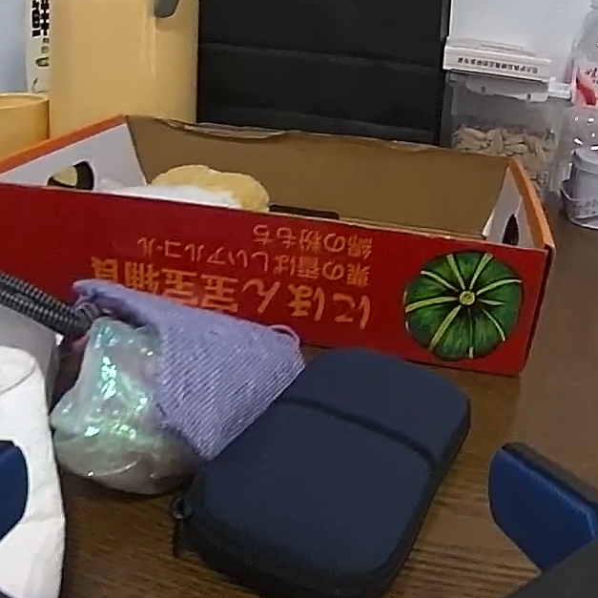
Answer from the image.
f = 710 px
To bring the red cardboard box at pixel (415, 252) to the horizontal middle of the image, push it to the left.
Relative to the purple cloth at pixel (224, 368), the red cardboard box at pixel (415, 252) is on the right in the image.
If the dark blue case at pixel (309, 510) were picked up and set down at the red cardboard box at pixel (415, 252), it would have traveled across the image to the right.
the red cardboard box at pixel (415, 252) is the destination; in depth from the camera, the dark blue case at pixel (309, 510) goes farther
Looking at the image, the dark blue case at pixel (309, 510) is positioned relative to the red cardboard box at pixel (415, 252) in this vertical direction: down.
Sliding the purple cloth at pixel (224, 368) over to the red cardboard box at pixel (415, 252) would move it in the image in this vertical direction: up.
